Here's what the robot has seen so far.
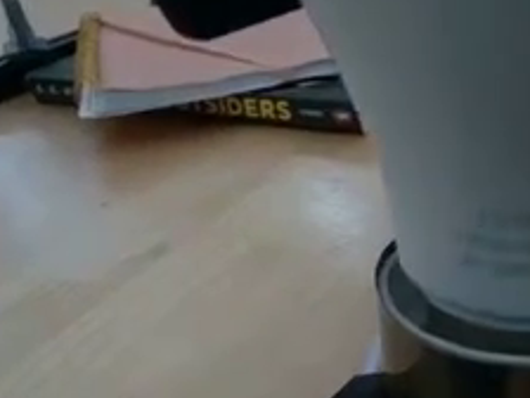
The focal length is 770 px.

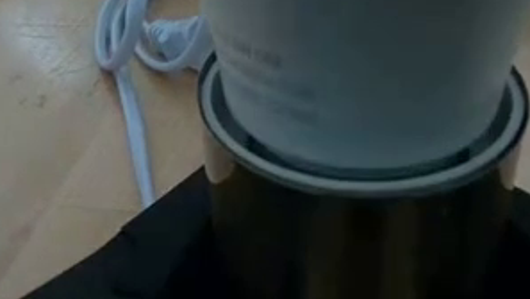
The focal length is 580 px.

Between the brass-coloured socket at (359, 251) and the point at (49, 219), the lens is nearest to the brass-coloured socket at (359, 251).
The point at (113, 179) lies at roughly 6.8 inches from the camera.
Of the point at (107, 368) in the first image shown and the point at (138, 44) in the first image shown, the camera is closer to the point at (107, 368) in the first image shown.
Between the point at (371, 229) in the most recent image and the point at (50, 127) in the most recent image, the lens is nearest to the point at (371, 229) in the most recent image.
